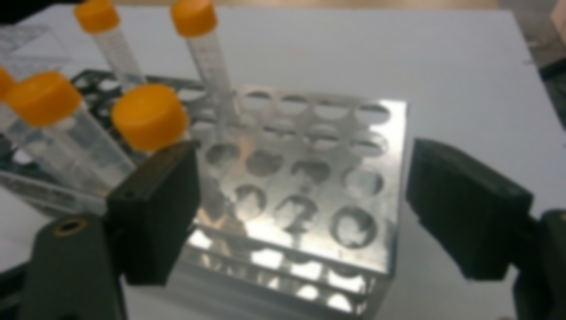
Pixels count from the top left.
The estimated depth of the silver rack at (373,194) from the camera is 127 mm.
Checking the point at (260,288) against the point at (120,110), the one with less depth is the point at (120,110).
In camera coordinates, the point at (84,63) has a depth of 402 mm.
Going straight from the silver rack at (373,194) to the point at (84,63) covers 445 mm.
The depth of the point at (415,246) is 188 mm.
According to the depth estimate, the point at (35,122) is 106 mm from the camera.
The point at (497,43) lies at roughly 322 mm from the camera.
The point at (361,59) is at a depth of 333 mm.
